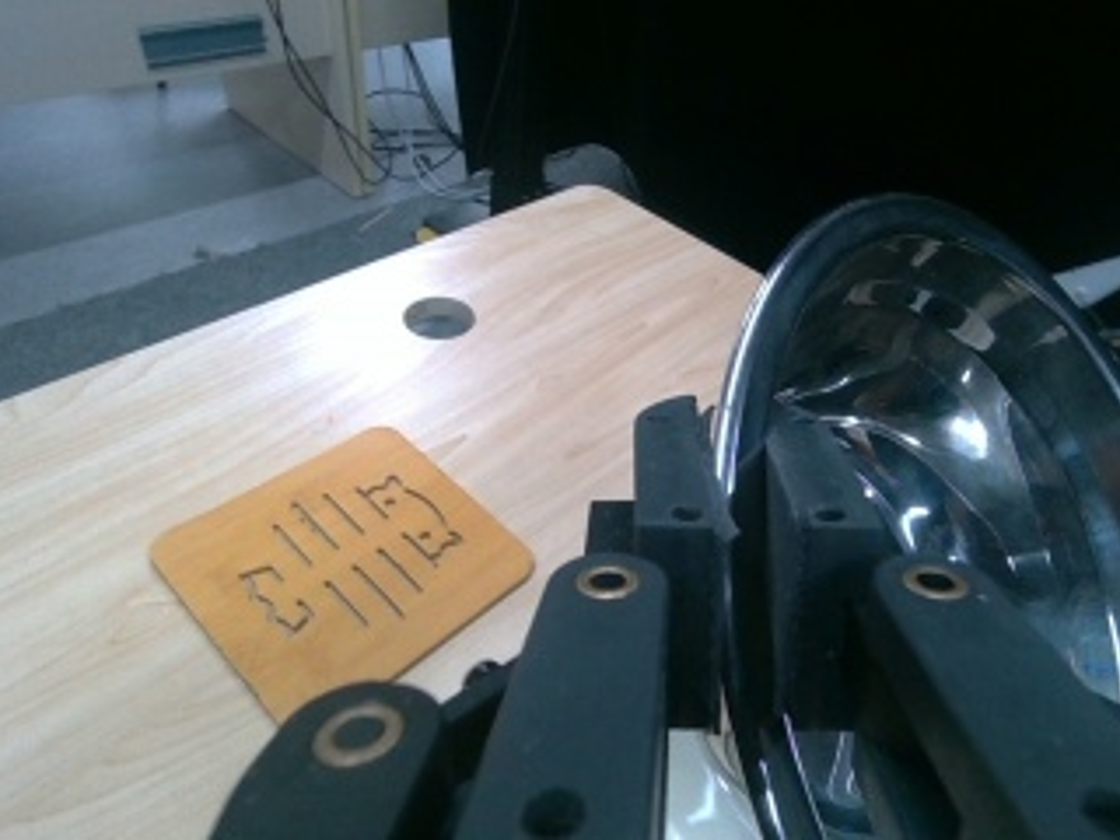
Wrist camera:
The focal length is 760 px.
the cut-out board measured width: 13.8 centimeters
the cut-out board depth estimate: 37.9 centimeters
